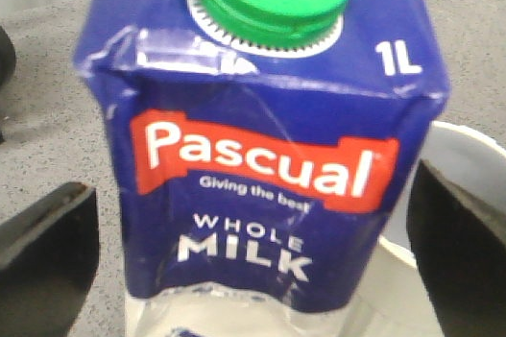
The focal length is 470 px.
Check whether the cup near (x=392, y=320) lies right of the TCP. Yes.
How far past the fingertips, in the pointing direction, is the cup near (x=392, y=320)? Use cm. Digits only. 5.4
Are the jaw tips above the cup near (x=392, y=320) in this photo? Yes.
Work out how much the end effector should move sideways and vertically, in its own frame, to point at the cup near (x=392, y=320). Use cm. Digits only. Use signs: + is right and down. [5.8, 7.9]
